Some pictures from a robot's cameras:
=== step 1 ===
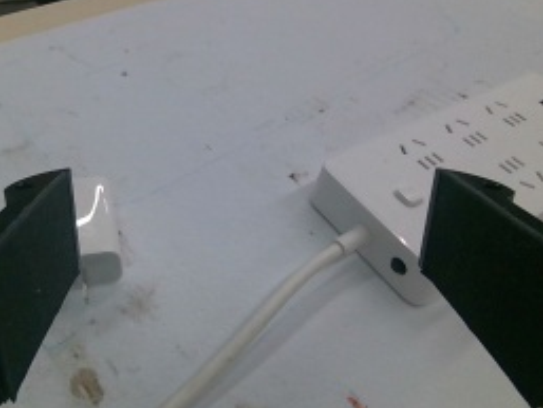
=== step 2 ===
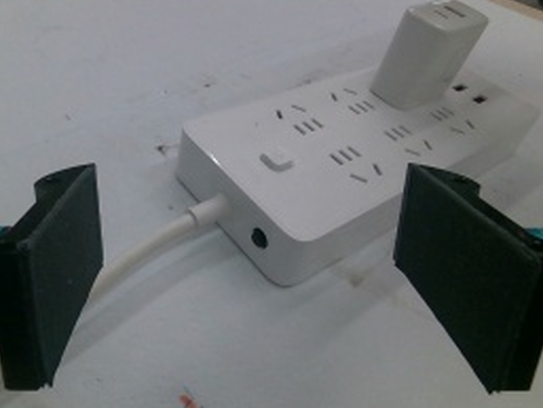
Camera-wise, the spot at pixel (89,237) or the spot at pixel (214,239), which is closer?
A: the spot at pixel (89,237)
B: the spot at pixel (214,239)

A

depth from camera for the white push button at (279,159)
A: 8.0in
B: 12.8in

A

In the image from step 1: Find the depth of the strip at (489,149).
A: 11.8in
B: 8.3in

A

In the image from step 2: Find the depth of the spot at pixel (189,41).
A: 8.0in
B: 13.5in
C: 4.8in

B

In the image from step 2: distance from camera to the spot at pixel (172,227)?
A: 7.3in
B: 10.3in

A

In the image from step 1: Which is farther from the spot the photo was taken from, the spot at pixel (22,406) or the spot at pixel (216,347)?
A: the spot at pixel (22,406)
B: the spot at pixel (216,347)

B

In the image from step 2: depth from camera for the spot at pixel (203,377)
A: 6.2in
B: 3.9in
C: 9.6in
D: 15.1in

A

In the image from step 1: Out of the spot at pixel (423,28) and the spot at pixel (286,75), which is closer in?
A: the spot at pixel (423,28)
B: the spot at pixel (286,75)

B

